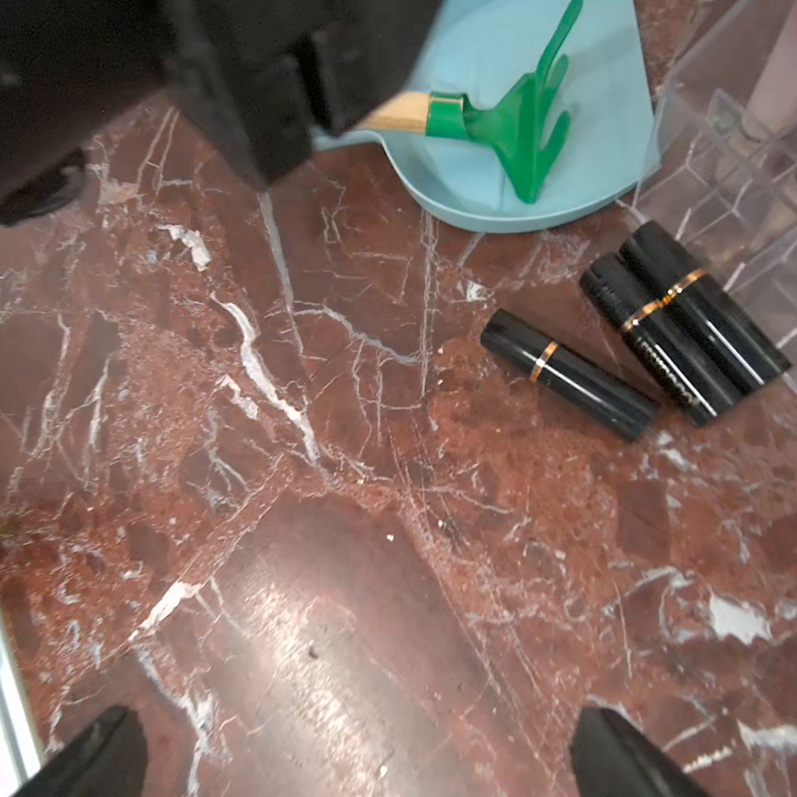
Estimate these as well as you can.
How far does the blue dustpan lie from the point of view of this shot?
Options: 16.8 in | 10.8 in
10.8 in
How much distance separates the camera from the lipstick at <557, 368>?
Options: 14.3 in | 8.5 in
8.5 in
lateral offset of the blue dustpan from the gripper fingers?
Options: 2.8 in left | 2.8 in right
2.8 in right
